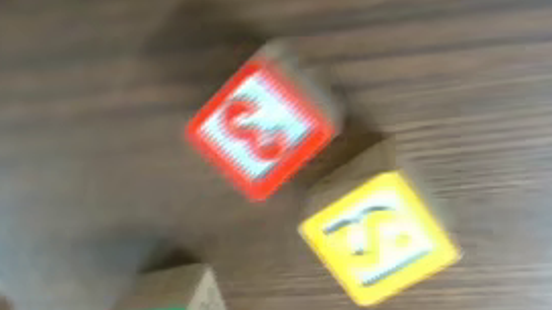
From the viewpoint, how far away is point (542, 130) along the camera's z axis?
0.653ft

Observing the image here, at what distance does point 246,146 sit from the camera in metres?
0.18

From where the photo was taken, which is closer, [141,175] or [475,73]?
[475,73]

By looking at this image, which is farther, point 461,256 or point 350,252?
point 461,256

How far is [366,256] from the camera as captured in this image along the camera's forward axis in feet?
0.61

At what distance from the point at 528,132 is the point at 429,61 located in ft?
0.12

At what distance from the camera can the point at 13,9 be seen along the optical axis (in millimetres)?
209

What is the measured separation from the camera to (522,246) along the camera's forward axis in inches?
8.32

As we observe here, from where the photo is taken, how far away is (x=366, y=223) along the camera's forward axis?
0.18 m

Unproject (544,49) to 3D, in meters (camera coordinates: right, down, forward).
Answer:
(0.074, -0.029, 0.192)

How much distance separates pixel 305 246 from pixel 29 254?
4.08 inches

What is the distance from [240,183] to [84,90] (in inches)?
2.69

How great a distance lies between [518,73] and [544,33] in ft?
0.04

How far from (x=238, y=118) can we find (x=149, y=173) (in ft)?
0.18

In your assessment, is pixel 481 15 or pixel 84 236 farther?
pixel 84 236

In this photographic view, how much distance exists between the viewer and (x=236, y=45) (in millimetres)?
203

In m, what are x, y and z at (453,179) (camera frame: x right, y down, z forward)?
(0.053, 0.007, 0.208)

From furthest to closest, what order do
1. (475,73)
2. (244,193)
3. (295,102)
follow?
(244,193)
(475,73)
(295,102)

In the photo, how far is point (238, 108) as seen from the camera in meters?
0.18

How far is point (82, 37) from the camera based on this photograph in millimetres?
209

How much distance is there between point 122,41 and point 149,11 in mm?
14

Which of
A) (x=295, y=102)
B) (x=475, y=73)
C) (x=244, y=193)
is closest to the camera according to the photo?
(x=295, y=102)

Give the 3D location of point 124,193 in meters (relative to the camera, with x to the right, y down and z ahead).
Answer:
(-0.053, 0.013, 0.225)
